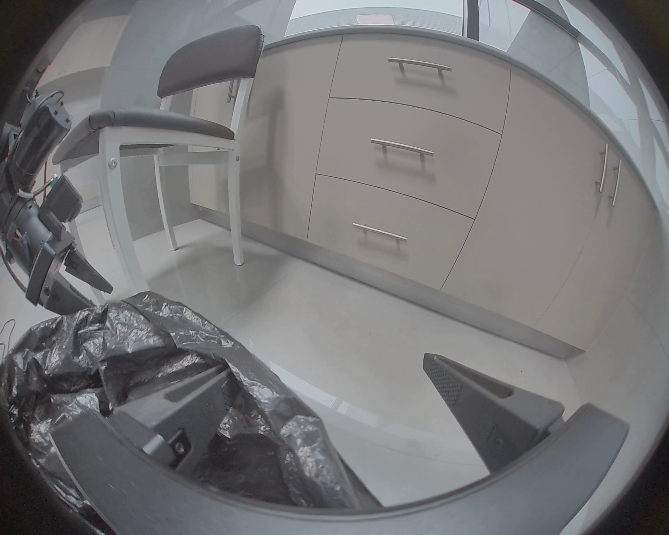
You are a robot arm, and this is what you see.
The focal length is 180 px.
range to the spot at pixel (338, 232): 22 inches
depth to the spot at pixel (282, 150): 20 inches
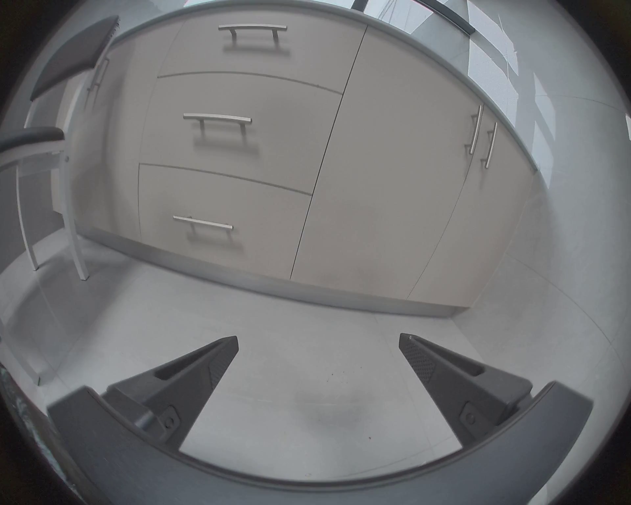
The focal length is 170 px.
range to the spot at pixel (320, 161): 13 inches
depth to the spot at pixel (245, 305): 18 inches
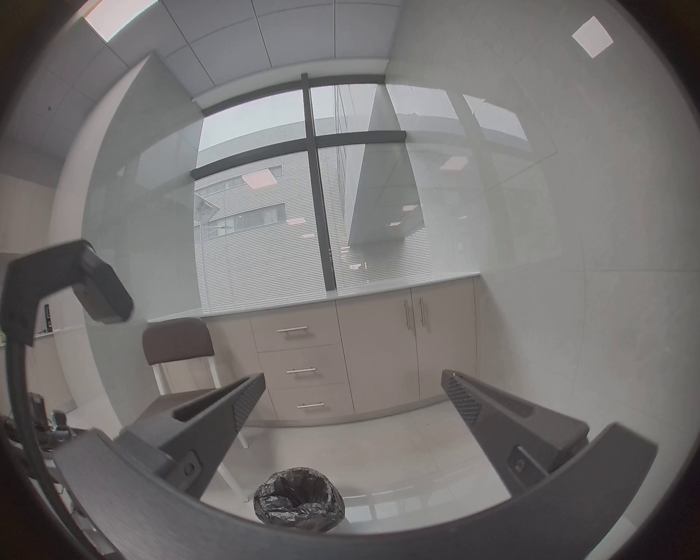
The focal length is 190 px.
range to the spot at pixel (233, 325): 35 inches
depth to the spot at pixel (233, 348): 35 inches
